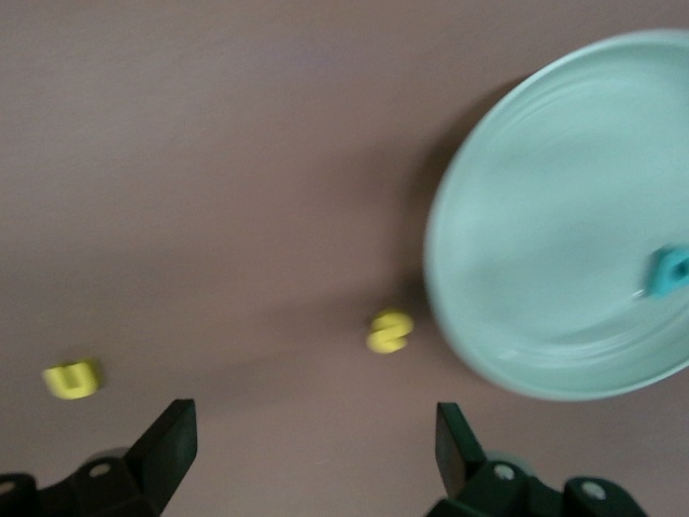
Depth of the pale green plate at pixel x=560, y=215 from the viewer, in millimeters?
237 mm
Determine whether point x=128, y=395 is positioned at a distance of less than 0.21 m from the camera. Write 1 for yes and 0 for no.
0
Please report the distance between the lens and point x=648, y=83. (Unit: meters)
0.210 m
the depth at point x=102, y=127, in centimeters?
21.6 cm
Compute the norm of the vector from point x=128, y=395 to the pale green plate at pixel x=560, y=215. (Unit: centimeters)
29.0 cm
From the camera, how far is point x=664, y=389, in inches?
11.2 in
